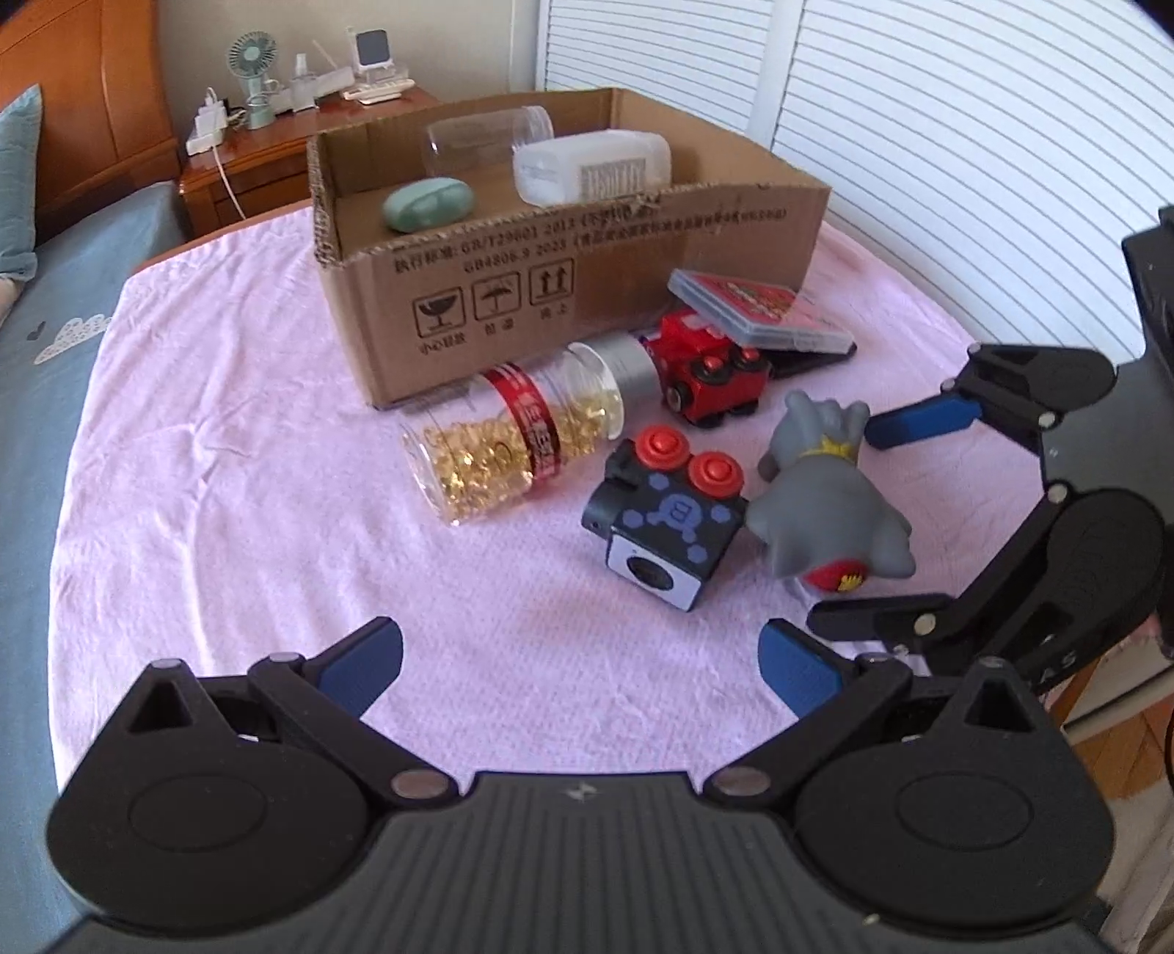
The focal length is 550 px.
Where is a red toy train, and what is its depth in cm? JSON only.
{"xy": [711, 379], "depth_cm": 21.3}
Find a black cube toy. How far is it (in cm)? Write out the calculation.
Position in the image: (666, 508)
Endpoints: (626, 578), (695, 455)
Size in the image = √((695 - 626)² + (578 - 455)²) = 141 px
True size ≈ 4.9 cm
Depth = focal length · true size / size in the image = 550 · 4.9 / 141 = 19.1 cm
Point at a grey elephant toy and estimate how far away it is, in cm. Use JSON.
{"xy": [829, 528], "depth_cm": 16.0}
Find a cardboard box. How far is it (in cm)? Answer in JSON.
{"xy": [425, 310], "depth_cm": 19.8}
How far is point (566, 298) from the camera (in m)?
0.23
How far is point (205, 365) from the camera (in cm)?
24.5
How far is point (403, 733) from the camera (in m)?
0.15
